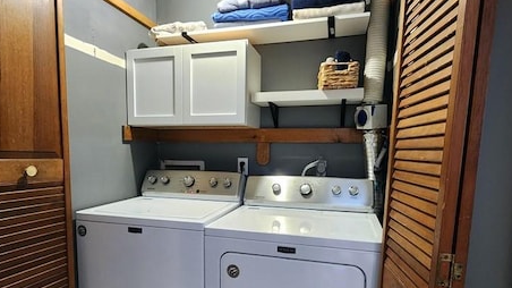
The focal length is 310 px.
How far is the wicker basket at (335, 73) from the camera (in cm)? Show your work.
Edge pixels: (317, 76), (359, 74)
Real size ≈ 23.2 cm
Size in pixels = √((359 - 317)² + (76 - 74)²) = 42 px
Distance = focal length · real size / size in pixels = 310 · 23.2 / 42 = 171.2 cm
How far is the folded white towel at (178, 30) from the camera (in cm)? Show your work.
Edge pixels: (150, 31), (206, 24)
Real size ≈ 36.0 cm
Size in pixels = √((206 - 150)² + (31 - 24)²) = 56 px
Distance = focal length · real size / size in pixels = 310 · 36.0 / 56 = 199.3 cm
